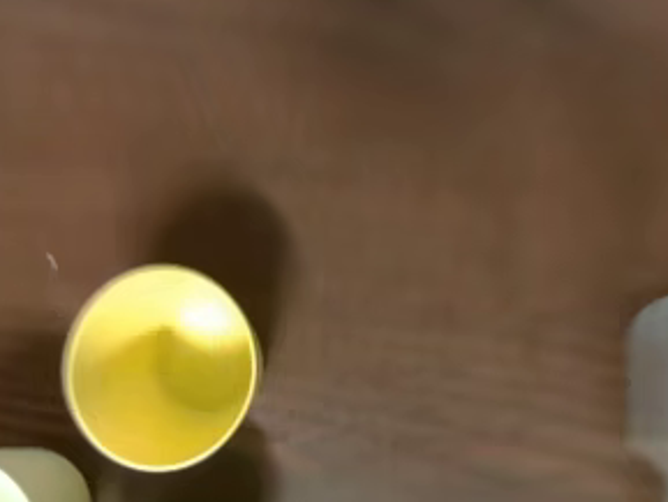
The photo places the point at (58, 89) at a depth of 15.8 in.
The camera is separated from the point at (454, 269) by 14.8 in.
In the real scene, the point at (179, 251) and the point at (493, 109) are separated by 6.9 in, point to point.
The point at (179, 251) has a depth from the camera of 15.2 in.
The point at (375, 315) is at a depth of 14.8 in.
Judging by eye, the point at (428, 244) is 14.9 in from the camera.
